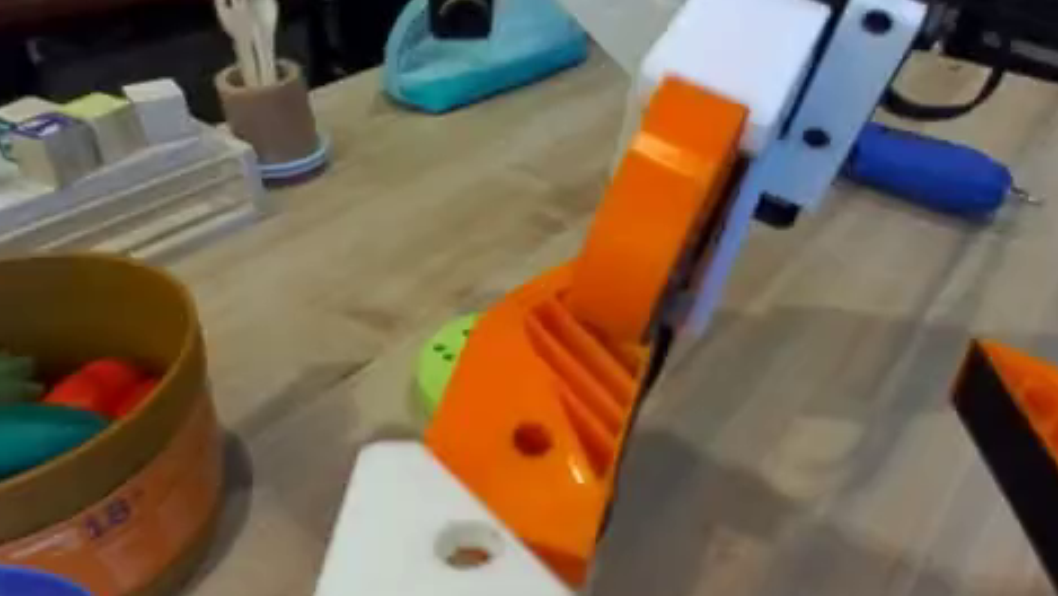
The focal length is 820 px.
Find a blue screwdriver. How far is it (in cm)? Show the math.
Position in the image: (926, 170)
Opposite edges: (932, 209), (951, 142)
Apparent span = sqrt((951 - 932)^2 + (209 - 142)^2) = 70 px
Real span ≈ 4.7 cm
Depth = focal length * real span / apparent span = 820 * 4.7 / 70 = 55.1 cm
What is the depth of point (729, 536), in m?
0.358
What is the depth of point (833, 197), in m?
0.606
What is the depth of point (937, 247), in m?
0.556
